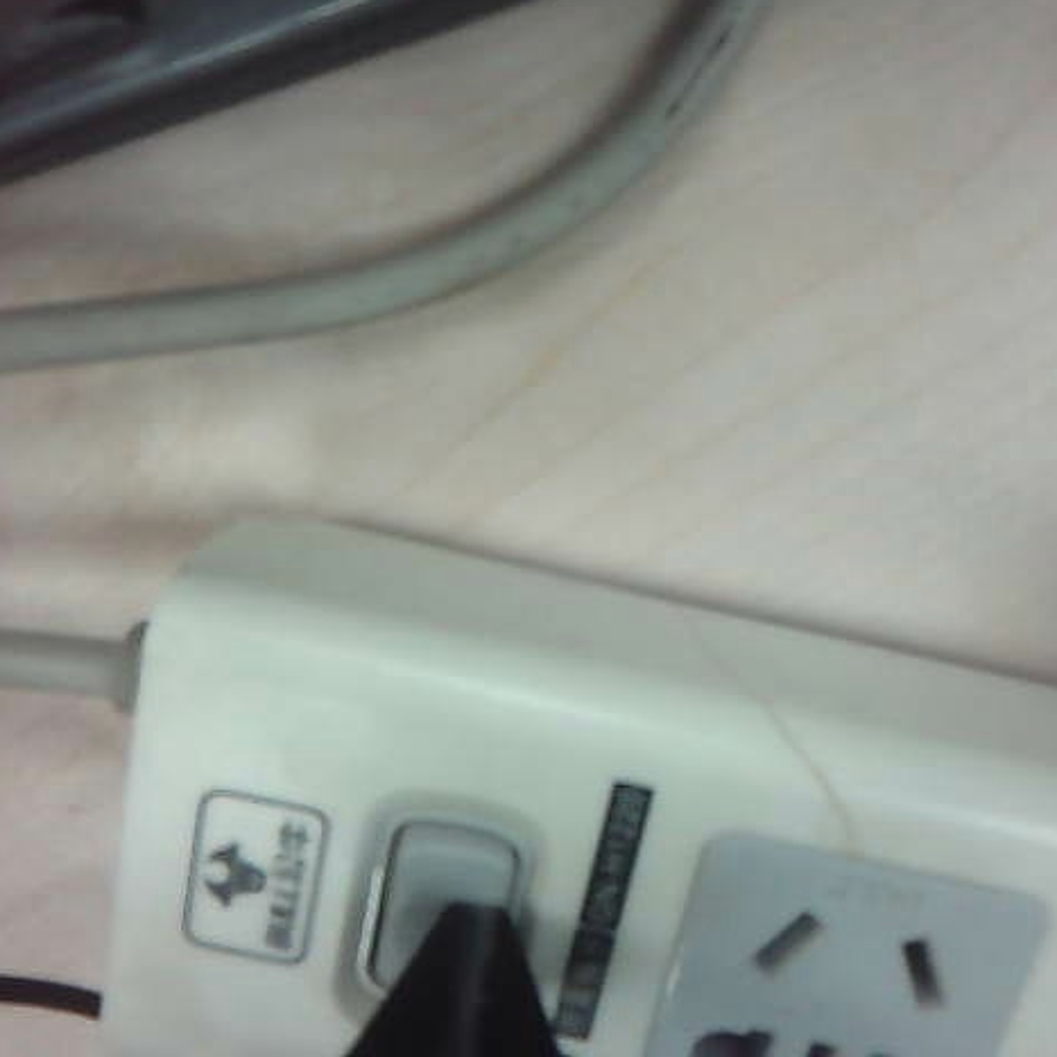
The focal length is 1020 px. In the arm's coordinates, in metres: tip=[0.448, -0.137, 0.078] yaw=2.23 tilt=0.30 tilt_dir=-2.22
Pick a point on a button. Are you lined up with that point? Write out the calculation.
Button: pixel (437, 904)
Spot straight below the gripper: (526, 755)
Error right in the picture ~ -0.004 m
Error up in the picture ~ 0.003 m
Picture right, in the arm's axes = (cos(yaw), sin(yaw)) = (cos(2.23), sin(2.23)) = (-0.612, 0.790)
Picture up, in the arm's axes = (-sin(yaw), cos(yaw)) = (-0.790, -0.612)
Move = error right * picture right + error up * picture up = -0.004 * (-0.612, 0.790) + 0.003 * (-0.790, -0.612) = (0.000, -0.005) m
Goal = tip + move = (0.448, -0.137) + (0.000, -0.005) = (0.448, -0.142) m
Distance to move = sqrt(0.000**2 + (-0.005)**2) = 0.005 m
Lined up (within 0.02 m)? 0.005 < 0.02, so yes
